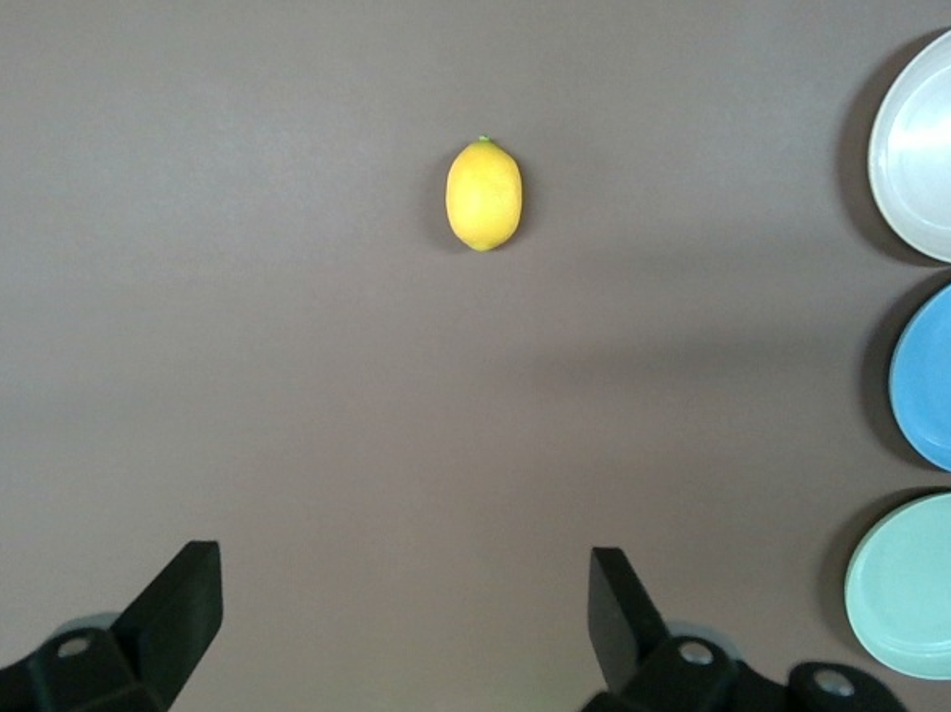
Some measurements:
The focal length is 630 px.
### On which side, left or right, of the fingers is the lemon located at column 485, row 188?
right

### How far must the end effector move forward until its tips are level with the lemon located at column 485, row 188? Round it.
34 cm

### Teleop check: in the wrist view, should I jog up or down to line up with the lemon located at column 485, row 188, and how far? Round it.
up by 15 cm

